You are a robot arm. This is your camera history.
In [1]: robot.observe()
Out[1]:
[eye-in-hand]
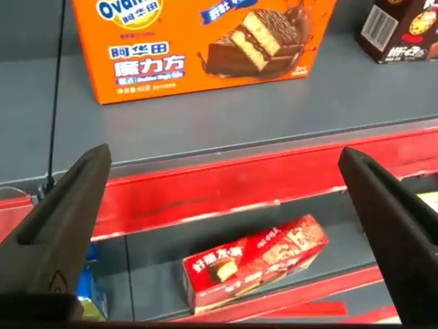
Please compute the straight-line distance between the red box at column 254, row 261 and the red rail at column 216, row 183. around 0.305 metres
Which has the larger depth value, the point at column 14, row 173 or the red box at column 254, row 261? the red box at column 254, row 261
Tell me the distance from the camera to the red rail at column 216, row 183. around 0.208 metres
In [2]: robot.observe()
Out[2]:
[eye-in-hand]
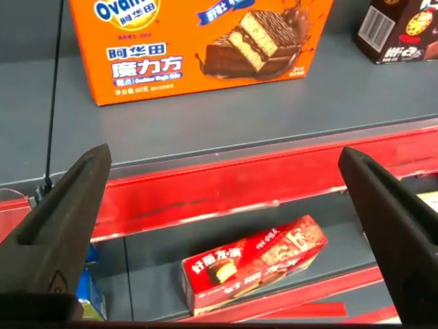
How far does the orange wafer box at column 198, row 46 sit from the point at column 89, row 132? around 0.099 metres
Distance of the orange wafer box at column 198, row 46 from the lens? around 0.212 metres
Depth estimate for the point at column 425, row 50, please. around 0.293 metres
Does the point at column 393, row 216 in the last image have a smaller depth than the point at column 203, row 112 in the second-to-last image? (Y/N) Y
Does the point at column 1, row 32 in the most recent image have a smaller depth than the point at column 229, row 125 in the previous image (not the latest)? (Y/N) N
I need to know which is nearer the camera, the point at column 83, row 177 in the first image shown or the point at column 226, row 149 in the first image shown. the point at column 83, row 177 in the first image shown
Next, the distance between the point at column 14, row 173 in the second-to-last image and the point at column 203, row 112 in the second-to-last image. around 0.133 metres
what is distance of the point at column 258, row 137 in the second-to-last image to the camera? around 0.217 metres
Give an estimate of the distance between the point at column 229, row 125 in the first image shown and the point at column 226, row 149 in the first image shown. around 0.024 metres
